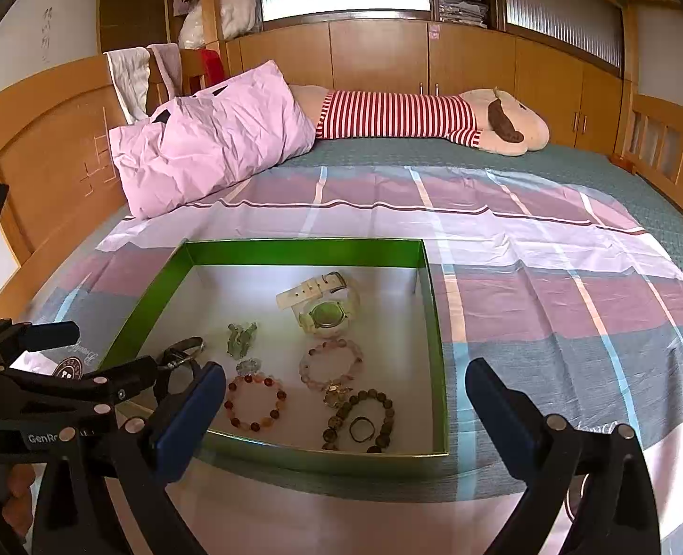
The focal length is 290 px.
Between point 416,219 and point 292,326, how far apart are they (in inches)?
10.71

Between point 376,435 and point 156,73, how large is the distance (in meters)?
1.010

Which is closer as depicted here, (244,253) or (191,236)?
(244,253)

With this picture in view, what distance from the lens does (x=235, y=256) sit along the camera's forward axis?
31.5 centimetres

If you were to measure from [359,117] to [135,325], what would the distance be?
2.852 ft

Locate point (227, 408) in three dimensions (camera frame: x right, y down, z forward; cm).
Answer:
(-10.1, 11.6, 22.6)

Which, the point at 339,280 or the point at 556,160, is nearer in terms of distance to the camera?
the point at 339,280

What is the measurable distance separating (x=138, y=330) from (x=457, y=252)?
1.297ft

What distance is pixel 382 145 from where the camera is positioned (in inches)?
31.66

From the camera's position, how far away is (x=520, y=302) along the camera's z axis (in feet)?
0.954

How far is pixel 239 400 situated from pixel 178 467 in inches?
7.40

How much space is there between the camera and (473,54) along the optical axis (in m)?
0.809

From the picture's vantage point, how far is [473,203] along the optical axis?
481 mm

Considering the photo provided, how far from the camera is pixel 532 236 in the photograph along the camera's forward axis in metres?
0.395

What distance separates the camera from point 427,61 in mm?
868

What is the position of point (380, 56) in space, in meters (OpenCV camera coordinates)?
(0.145, -0.860, 0.882)

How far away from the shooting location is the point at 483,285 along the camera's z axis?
1.056 feet

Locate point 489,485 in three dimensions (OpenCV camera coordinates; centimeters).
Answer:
(11.2, 15.7, 15.6)

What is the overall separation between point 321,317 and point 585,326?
310mm

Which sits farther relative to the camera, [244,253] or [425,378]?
[244,253]

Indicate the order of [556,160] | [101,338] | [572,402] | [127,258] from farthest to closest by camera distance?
[556,160] > [127,258] > [101,338] > [572,402]

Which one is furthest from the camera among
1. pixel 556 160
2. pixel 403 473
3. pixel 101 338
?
pixel 556 160

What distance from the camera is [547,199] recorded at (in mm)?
496
